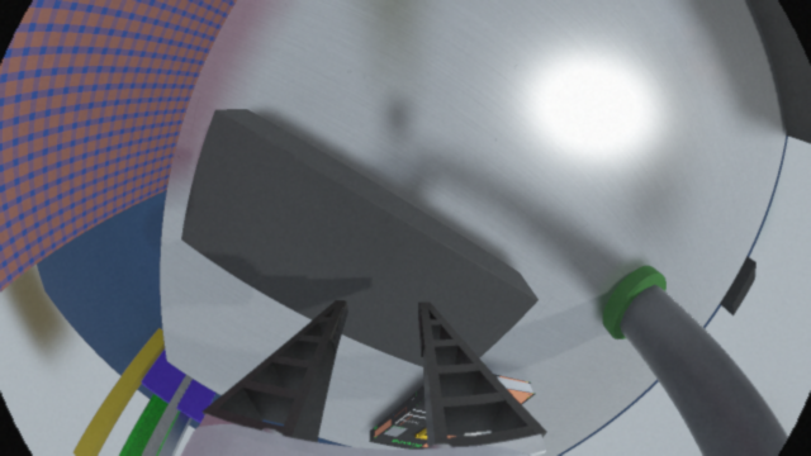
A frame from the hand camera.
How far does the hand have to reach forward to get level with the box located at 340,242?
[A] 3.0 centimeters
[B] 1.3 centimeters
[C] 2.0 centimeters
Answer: A
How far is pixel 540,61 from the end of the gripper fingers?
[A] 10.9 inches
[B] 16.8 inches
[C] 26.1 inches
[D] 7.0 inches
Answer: D
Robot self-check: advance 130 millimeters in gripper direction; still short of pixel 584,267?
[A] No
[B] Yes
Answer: A
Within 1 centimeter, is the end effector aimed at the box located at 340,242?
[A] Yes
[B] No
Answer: B
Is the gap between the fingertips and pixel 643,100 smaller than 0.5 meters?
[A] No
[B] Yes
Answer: B
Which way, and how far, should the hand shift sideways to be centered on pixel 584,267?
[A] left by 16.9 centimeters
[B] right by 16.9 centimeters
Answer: B
